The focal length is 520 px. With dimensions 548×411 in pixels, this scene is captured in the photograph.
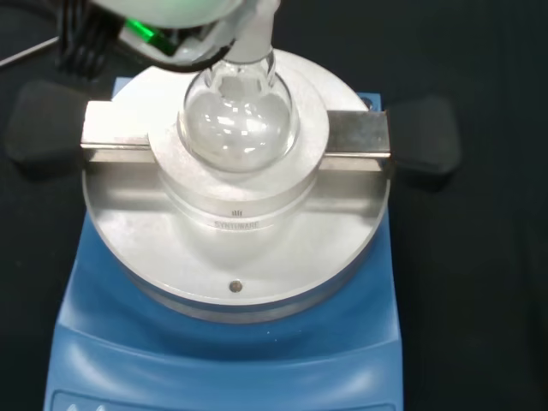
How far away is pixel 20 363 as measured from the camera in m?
0.286

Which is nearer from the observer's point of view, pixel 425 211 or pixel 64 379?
pixel 64 379

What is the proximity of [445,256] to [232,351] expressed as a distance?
0.163m

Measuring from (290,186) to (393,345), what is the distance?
9.3 cm

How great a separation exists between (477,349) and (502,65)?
0.232 m

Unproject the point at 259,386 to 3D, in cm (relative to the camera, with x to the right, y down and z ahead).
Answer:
(-0.8, 8.1, 23.7)

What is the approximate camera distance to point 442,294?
12.81 inches

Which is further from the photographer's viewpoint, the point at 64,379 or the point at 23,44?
the point at 23,44

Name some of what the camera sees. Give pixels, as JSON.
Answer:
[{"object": "glass flask", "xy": [238, 121]}]

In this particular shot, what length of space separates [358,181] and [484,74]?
0.220m

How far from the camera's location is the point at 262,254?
23.6 centimetres

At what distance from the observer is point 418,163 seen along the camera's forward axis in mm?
229

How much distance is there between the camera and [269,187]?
0.220 metres

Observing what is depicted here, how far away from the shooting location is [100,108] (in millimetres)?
241

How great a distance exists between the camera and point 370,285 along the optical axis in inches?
10.34

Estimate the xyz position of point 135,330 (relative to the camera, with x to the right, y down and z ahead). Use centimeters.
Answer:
(-6.6, 5.8, 24.5)

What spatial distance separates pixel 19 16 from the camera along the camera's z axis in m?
0.397
